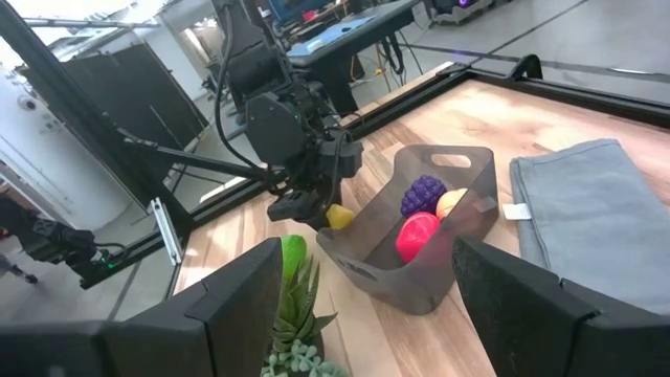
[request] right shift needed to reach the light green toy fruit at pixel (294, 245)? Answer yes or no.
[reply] No.
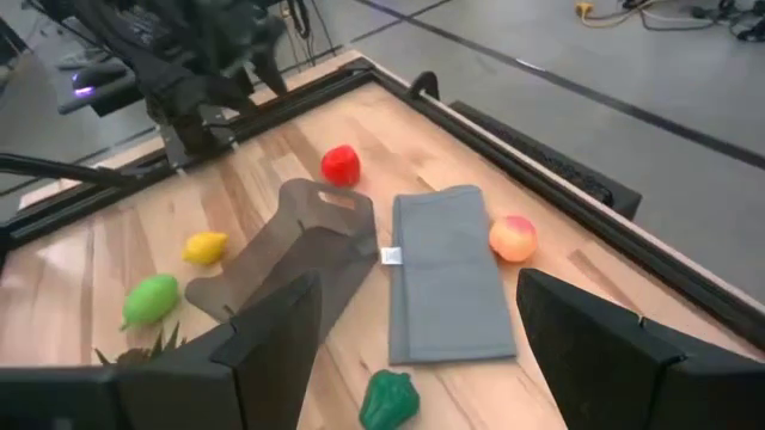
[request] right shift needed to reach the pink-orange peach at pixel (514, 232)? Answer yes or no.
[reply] Yes.
